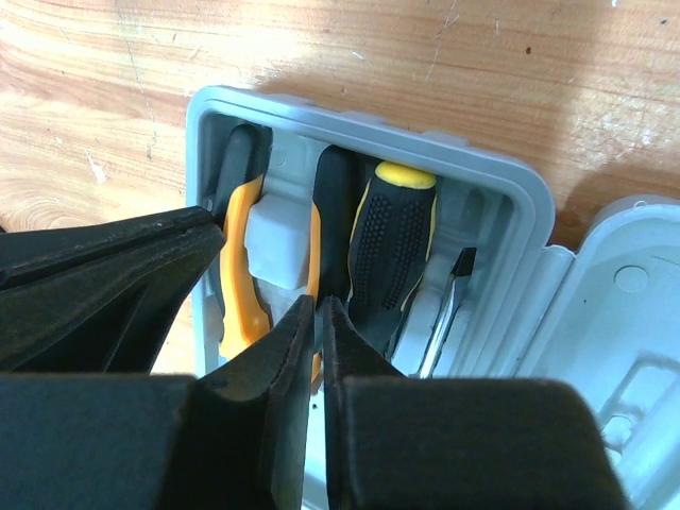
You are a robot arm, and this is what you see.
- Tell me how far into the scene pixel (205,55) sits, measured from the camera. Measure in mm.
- It's about 155 millimeters away.
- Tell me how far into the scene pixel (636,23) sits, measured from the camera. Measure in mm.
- It's about 100 millimeters away.
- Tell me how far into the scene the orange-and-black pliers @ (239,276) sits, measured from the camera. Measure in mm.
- It's about 164 millimeters away.
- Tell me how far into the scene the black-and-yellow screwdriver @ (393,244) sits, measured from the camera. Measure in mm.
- It's about 121 millimeters away.
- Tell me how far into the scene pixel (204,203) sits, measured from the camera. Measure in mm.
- It's about 152 millimeters away.
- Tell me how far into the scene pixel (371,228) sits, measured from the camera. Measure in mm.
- It's about 123 millimeters away.
